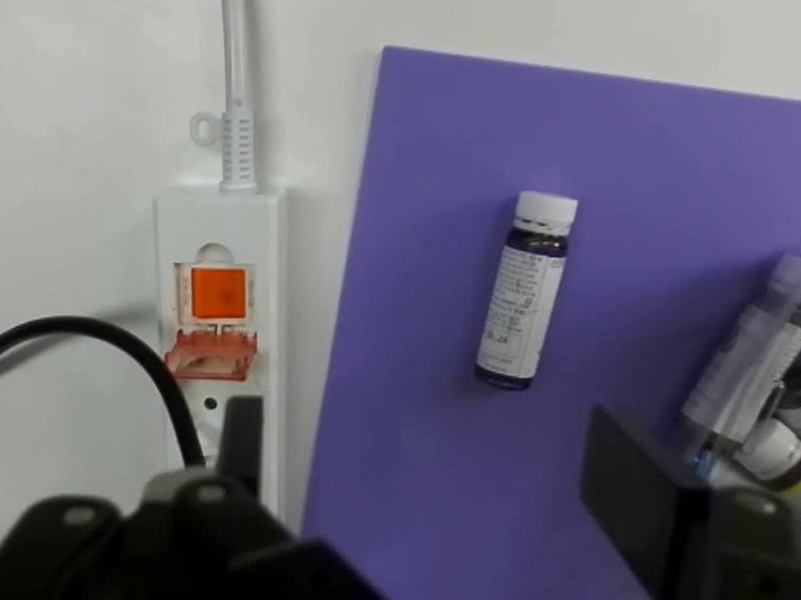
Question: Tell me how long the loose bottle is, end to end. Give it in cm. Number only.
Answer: 7.8

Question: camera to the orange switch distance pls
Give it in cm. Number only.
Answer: 31.9

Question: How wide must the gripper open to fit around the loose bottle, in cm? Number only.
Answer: 2.4

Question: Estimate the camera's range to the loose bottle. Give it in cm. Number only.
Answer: 31.9

